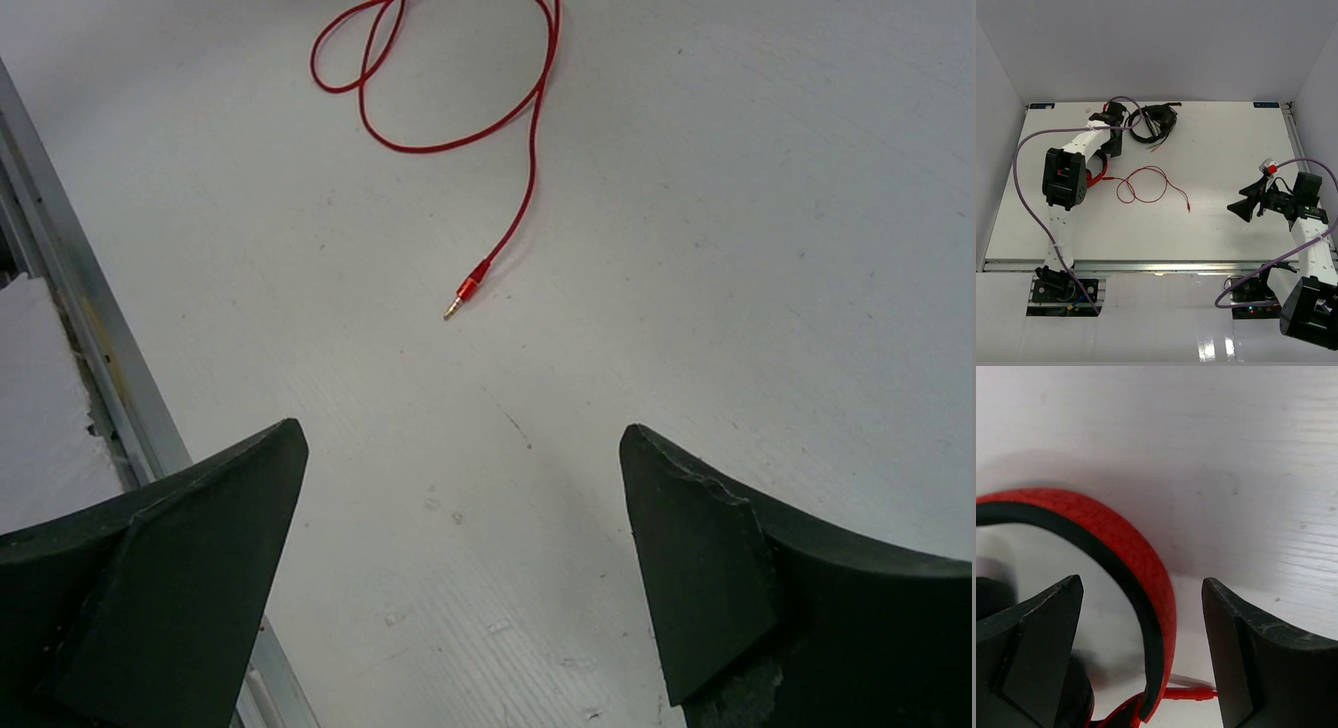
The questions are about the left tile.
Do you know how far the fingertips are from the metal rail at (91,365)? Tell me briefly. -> About 35.5 cm from the metal rail at (91,365).
